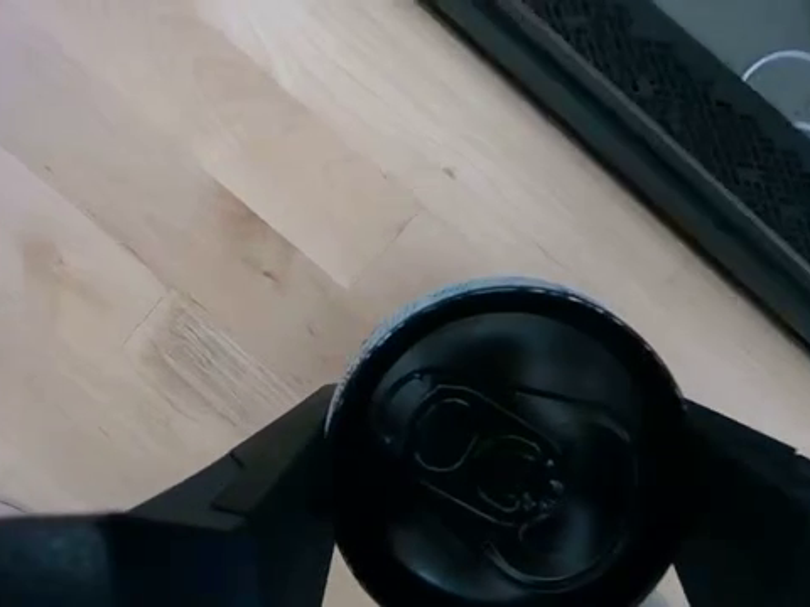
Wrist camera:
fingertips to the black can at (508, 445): 2.6 centimetres
